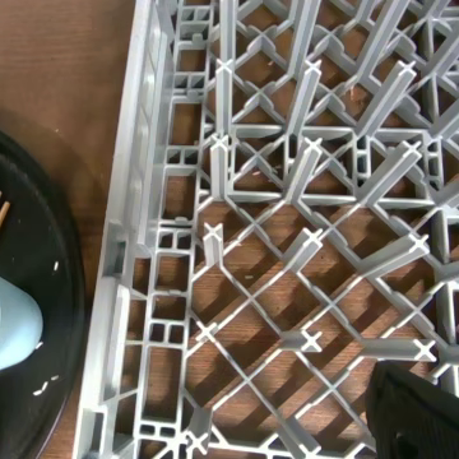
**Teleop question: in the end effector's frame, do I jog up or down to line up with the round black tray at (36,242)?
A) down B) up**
A)

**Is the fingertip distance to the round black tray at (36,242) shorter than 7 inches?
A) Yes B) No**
B)

